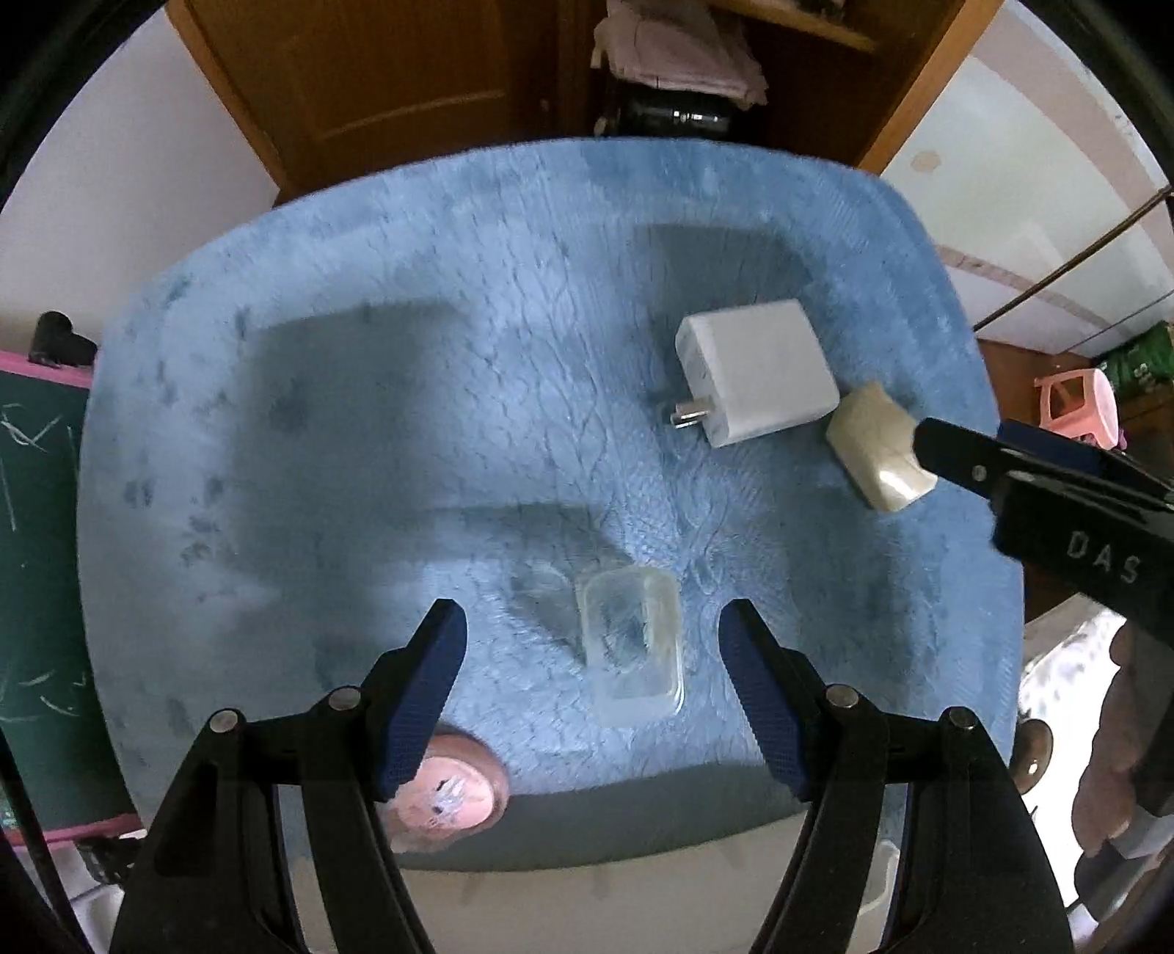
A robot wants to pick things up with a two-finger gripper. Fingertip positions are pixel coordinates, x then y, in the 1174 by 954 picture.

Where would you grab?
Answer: [[554, 650], [700, 624]]

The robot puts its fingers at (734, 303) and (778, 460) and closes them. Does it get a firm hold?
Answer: Yes

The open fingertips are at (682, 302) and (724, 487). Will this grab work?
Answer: Yes

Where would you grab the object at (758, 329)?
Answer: [[706, 309], [764, 464]]

